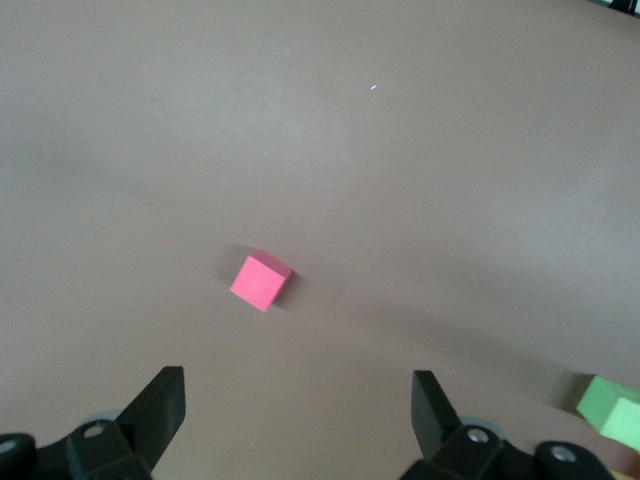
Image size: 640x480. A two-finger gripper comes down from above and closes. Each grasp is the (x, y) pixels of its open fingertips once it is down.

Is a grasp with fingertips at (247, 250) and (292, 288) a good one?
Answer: Yes

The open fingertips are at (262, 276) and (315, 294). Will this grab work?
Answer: No

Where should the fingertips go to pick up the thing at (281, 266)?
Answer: [[239, 264], [286, 293]]

